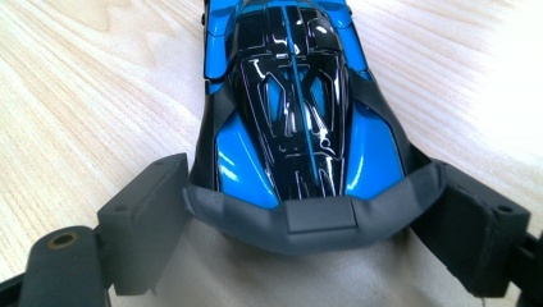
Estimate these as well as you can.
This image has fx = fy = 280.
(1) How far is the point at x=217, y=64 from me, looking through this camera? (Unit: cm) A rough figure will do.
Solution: 9cm.
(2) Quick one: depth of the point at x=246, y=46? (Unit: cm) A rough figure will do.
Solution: 9cm.
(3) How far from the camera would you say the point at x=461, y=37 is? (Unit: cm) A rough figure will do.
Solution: 15cm.
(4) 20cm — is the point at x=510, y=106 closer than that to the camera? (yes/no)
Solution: Yes.
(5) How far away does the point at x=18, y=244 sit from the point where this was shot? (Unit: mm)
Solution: 96mm.
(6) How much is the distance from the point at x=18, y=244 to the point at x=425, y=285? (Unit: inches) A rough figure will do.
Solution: 5in.
